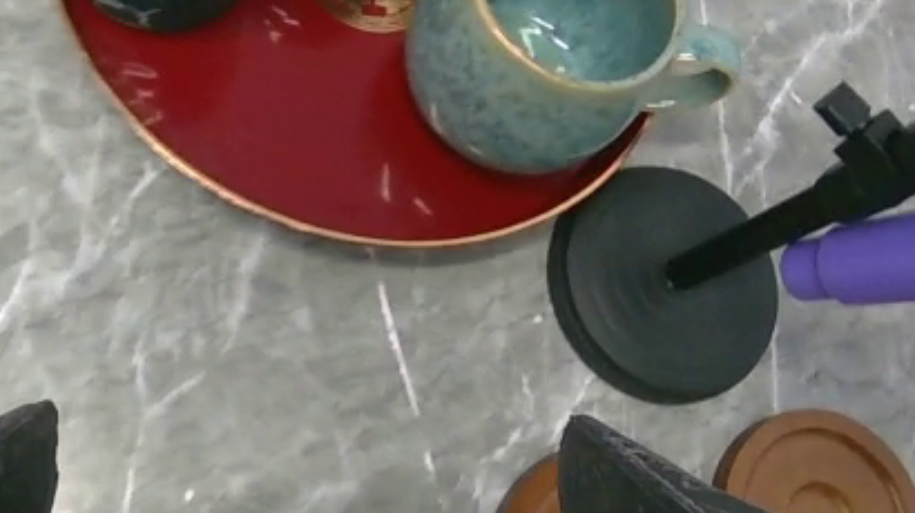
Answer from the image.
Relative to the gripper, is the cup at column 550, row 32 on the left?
no
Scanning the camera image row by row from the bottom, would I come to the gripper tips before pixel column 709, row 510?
No.
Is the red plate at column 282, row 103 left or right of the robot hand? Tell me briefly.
left
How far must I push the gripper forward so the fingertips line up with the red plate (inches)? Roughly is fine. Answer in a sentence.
That'd be 10 in.
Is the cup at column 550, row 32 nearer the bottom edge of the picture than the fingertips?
No.
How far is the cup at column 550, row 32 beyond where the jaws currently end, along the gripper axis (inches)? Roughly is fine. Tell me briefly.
11 in ahead.
